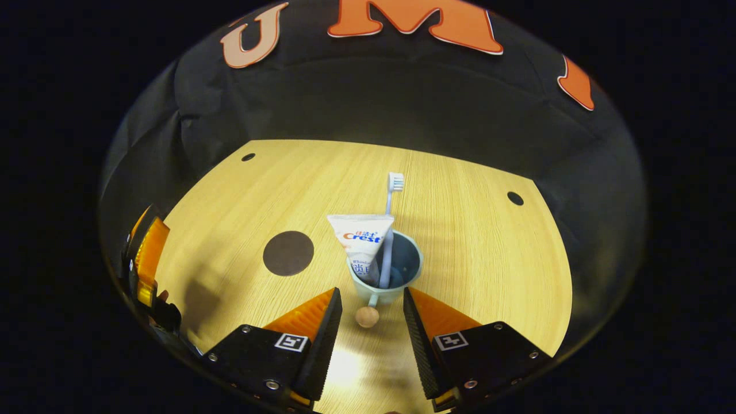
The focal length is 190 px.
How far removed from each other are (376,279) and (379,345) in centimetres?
13.0

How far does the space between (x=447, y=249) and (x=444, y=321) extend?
22.1 cm

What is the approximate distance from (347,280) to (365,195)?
200 mm

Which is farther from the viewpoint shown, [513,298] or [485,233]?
[485,233]

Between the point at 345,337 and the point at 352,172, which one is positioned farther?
the point at 352,172

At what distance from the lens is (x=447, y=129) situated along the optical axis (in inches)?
15.52

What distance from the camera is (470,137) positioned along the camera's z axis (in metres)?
0.389

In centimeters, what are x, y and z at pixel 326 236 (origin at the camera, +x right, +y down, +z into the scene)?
(-7.3, 4.8, 31.4)

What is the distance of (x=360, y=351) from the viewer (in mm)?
181

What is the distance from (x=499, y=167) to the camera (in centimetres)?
43.4

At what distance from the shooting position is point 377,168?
45.0cm

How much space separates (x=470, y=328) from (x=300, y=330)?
98 millimetres

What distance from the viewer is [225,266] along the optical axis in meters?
0.260

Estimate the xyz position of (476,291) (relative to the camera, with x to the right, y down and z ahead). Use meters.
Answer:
(0.171, 0.144, 0.233)

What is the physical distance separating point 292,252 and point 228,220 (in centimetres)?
20.9

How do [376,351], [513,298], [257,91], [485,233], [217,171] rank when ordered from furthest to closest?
[217,171]
[257,91]
[485,233]
[513,298]
[376,351]

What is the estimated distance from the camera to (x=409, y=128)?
1.423ft

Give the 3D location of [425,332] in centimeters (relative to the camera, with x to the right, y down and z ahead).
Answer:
(3.2, 7.6, 7.9)

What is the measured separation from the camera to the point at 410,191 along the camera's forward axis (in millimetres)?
390

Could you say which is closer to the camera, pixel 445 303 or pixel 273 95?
pixel 445 303

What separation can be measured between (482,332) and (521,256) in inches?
12.65

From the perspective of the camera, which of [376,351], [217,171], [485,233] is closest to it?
[376,351]

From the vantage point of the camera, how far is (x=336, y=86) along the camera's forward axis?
356 millimetres
